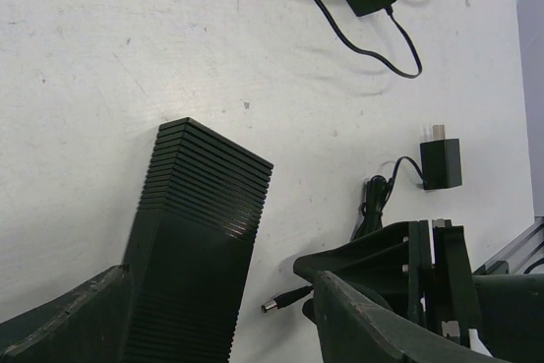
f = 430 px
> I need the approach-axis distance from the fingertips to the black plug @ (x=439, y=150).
Approximately 244 mm.
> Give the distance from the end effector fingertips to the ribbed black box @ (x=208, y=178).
87 mm in a straight line.
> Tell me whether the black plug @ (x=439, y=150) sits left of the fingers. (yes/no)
No.
